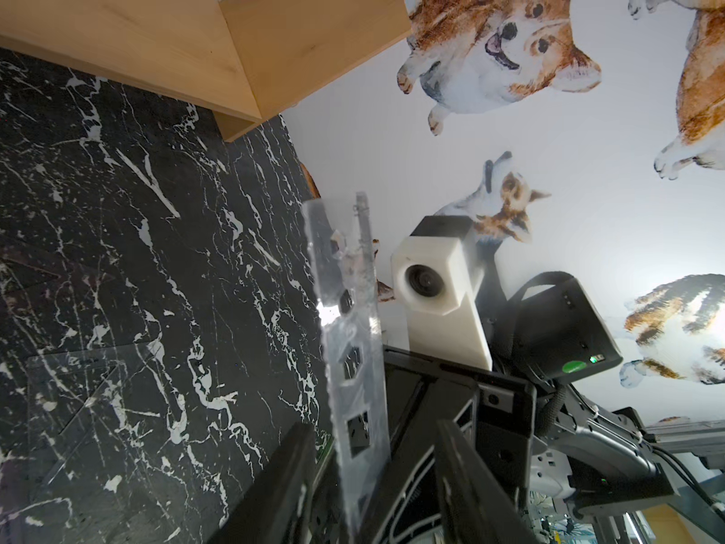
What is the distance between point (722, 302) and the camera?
1.754 feet

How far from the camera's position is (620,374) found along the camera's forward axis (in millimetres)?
618

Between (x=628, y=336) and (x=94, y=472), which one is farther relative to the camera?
(x=628, y=336)

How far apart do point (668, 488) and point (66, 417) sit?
21.61 inches

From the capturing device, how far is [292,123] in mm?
674

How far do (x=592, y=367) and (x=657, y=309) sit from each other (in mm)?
541

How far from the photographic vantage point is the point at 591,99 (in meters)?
0.520

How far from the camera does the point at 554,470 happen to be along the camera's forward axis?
1.244ft

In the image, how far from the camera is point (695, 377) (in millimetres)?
577

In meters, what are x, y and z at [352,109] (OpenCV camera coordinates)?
(-0.020, -0.323, 0.641)

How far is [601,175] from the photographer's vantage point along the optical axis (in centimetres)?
54.3

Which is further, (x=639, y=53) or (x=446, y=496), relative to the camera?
(x=639, y=53)

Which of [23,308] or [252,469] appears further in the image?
[252,469]

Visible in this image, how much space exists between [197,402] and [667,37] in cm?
84.5

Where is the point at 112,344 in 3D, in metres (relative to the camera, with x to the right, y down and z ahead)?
(-0.213, 0.058, 0.272)

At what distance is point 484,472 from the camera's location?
7.1 cm

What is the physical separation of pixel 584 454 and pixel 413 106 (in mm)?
596

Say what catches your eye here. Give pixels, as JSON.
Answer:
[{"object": "clear ruler", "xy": [368, 339]}]
